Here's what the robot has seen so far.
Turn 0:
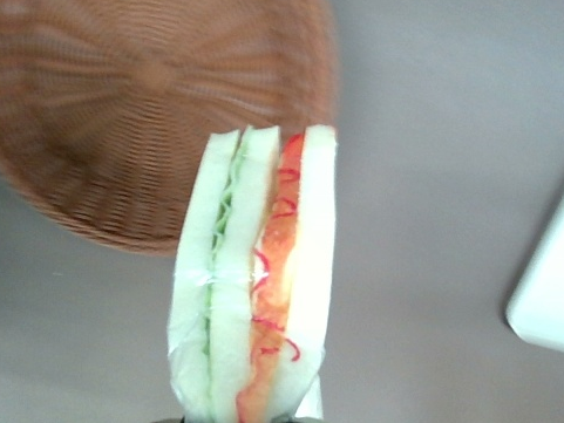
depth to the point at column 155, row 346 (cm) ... 50
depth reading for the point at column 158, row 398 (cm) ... 52
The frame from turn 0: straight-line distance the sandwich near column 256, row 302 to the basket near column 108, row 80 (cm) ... 34
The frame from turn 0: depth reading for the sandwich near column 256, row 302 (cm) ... 12
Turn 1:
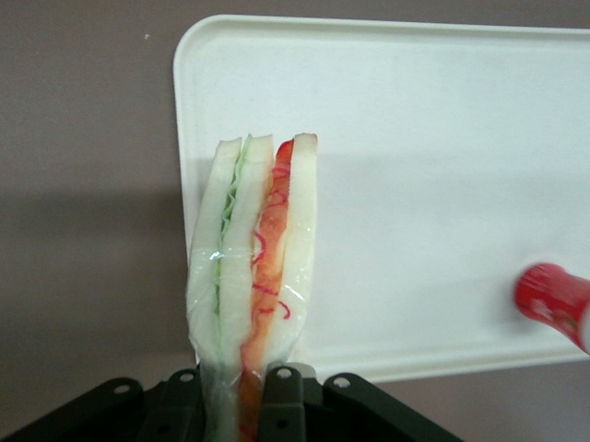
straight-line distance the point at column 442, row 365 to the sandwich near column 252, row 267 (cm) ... 25
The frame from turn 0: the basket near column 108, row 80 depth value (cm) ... 40
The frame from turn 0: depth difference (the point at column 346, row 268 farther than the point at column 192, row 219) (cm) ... 33
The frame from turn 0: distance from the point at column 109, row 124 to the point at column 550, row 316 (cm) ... 48
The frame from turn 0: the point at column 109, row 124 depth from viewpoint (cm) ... 41
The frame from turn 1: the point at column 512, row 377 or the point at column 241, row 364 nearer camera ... point at column 241, row 364
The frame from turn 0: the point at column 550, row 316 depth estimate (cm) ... 47
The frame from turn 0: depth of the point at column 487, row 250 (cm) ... 45
